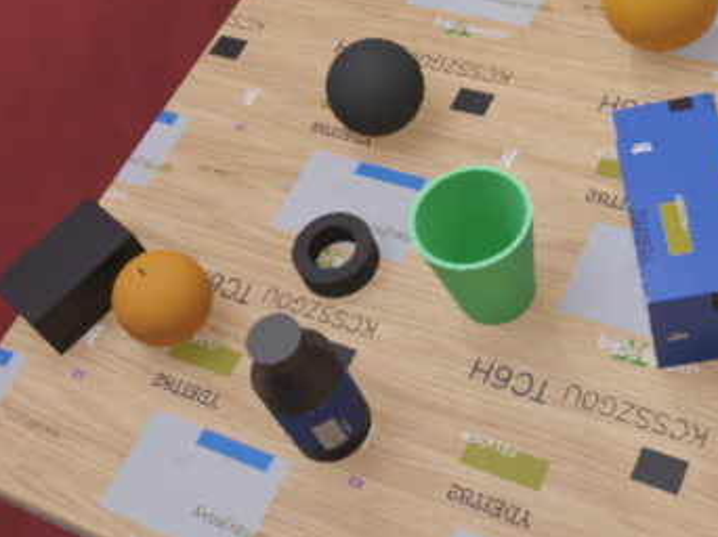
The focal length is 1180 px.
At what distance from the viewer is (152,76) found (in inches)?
52.55

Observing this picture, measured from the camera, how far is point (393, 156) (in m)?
0.797

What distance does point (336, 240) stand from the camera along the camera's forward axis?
76.9cm

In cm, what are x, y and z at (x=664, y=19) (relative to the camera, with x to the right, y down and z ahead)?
(19.3, -15.7, 73.1)

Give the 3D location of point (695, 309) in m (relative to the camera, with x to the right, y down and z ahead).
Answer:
(0.175, 0.021, 0.607)

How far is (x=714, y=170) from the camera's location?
0.632 m

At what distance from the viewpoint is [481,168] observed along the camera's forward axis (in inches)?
26.32

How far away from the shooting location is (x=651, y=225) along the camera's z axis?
0.625 metres

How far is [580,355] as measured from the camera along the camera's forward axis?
2.228ft

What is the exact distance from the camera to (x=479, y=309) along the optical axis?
68.6 cm

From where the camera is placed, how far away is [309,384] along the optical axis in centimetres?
62.5

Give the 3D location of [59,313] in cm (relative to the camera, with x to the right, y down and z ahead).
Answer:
(-18.8, 2.8, 76.2)
